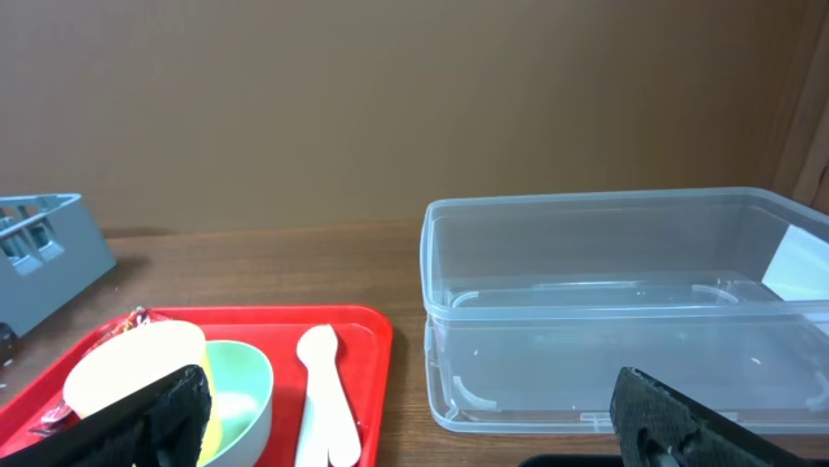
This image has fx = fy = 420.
To line up with the red tray @ (268, 326), the gripper should sidestep left.
The correct sideways move for the gripper to avoid the bowl @ (242, 371) is to the right.
